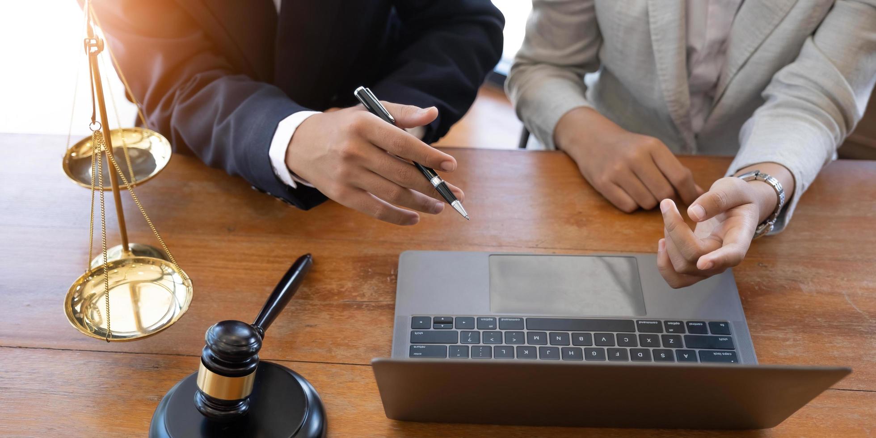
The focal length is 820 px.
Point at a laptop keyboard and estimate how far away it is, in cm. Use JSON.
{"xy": [571, 340], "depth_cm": 61.6}
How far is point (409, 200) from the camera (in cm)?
66.4
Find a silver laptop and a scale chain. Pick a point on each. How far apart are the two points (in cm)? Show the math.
Silver laptop: at (578, 346), depth ≈ 61.2 cm
Scale chain: at (103, 221), depth ≈ 60.5 cm
Difference across the image ≈ 36.5 cm
Depth difference = 61.2 - 60.5 = 0.7 cm
Distance = sqrt(difference across the image^2 + depth difference^2) = sqrt(36.5^2 + 0.7^2) = 36.5 cm
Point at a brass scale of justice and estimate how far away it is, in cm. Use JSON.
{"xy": [126, 263], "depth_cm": 61.7}
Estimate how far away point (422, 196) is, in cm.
66.6
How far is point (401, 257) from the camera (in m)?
0.690
